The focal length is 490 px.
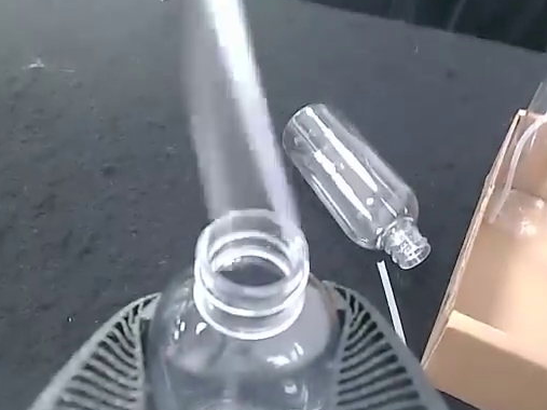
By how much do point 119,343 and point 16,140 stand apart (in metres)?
0.254

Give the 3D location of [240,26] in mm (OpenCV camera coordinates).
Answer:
(-26, -141, 389)

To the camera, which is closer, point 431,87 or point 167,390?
point 167,390

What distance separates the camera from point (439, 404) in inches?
3.35

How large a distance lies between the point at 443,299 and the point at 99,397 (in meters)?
0.185

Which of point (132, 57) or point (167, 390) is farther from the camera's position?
point (132, 57)

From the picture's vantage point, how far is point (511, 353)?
0.175m

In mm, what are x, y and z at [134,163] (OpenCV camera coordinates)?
(-85, -25, 298)

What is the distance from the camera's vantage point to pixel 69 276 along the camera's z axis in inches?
9.78

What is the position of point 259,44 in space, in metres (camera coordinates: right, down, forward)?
(-0.011, -0.121, 0.374)

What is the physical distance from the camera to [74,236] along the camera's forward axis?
10.41 inches

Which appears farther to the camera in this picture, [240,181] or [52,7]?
[52,7]

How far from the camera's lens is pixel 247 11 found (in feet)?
1.316

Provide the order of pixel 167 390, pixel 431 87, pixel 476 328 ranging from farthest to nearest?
pixel 431 87
pixel 476 328
pixel 167 390

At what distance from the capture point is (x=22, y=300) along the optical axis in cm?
24.0

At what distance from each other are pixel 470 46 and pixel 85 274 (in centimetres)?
31.4

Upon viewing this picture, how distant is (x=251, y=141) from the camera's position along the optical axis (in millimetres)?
311

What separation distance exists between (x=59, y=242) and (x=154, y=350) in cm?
18.4

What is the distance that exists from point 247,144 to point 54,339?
15.7 centimetres

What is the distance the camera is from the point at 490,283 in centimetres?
24.6

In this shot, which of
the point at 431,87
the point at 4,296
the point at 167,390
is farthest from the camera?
the point at 431,87

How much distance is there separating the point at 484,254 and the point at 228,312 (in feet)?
0.663

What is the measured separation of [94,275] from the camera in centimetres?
24.9
